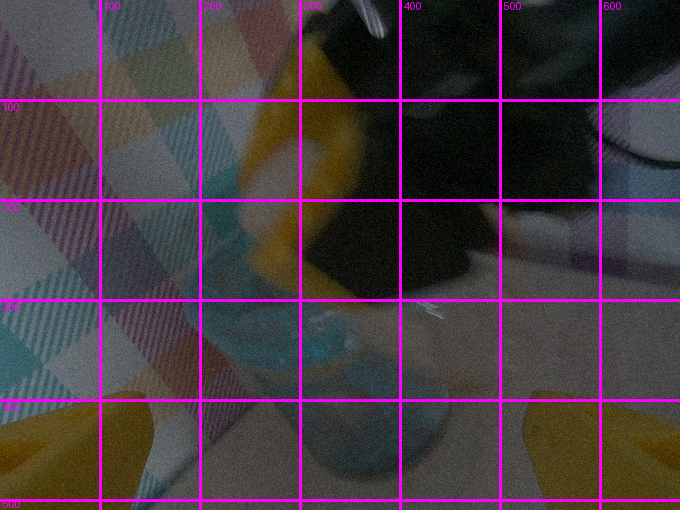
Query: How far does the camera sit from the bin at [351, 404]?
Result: 16.6 inches.
